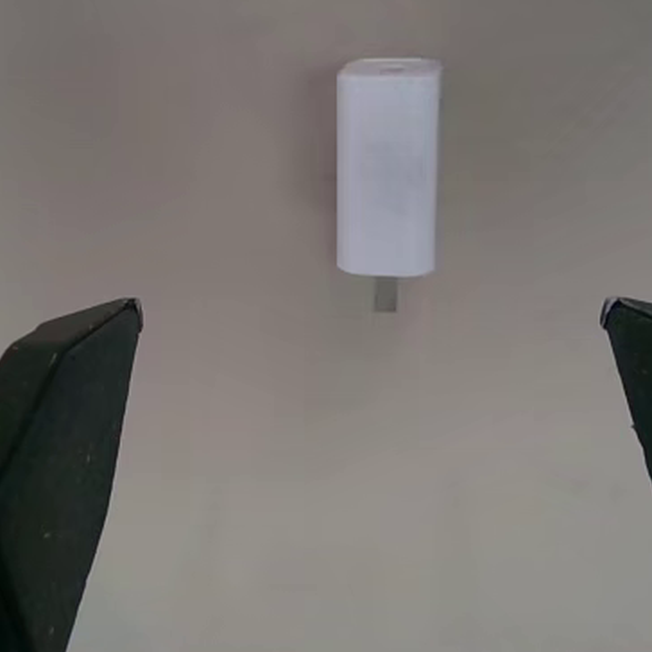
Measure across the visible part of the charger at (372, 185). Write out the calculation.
Actual span ≈ 2.3 cm
Endpoints: (337, 185), (436, 185)
Span in pixels = 436 − 337 = 99 px
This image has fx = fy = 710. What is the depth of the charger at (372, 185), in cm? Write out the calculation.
Depth = focal length × actual span / span in pixels = 710 × 2.3 / 99 = 16.5 cm
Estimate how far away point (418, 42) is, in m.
0.178
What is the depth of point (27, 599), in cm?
6.3
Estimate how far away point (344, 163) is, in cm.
16.8
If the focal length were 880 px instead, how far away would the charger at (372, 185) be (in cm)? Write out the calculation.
Depth = focal length × actual span / span in pixels = 880 × 2.3 / 99 = 20.4 cm
